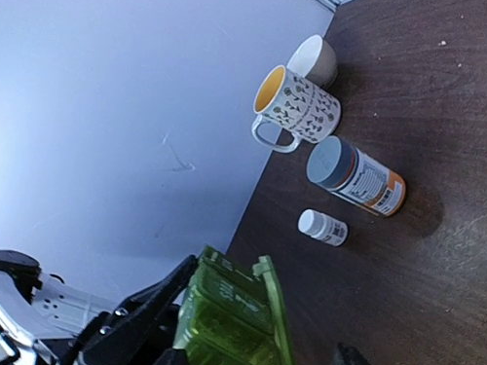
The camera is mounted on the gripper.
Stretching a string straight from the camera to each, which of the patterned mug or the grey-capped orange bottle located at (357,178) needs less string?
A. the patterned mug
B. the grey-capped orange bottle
B
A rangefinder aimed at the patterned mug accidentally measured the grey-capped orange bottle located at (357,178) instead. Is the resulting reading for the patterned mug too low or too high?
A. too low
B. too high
A
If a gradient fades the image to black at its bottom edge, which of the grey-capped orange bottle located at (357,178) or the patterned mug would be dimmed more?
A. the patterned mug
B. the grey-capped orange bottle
B
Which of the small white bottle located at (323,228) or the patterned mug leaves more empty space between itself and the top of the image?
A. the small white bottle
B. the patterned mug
A
